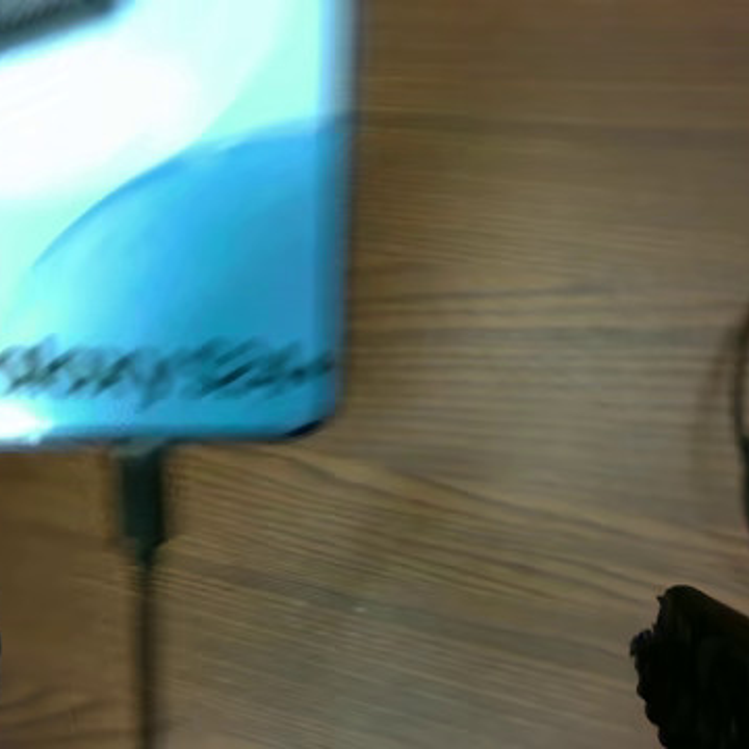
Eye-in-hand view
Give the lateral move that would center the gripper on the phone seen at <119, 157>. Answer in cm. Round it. Looks like 4 cm to the left.
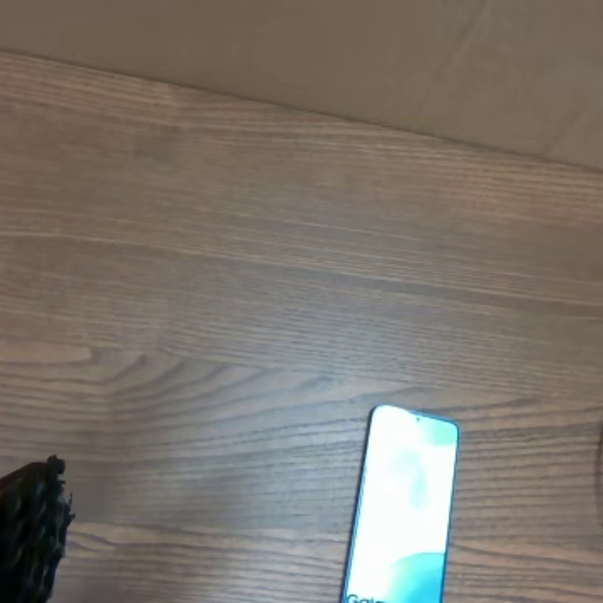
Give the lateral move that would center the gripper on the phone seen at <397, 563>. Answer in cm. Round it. Looks like 5 cm to the right.
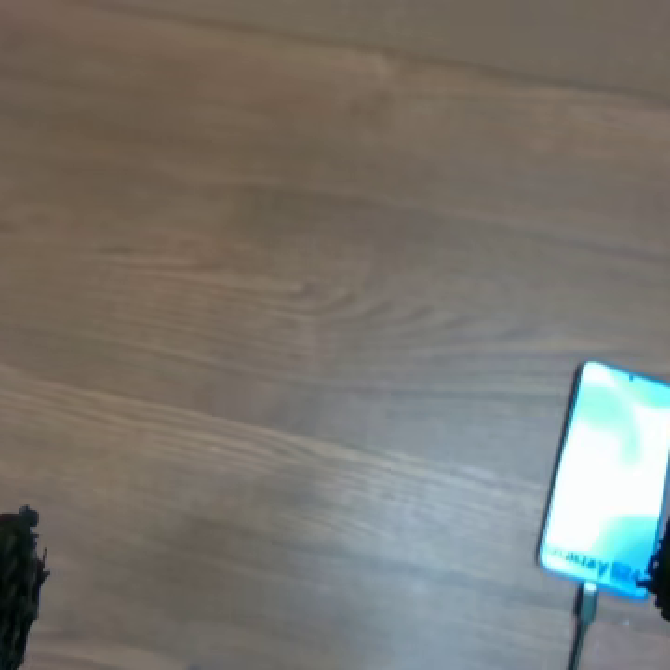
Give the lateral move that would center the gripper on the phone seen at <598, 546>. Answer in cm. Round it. Looks like 18 cm to the right.
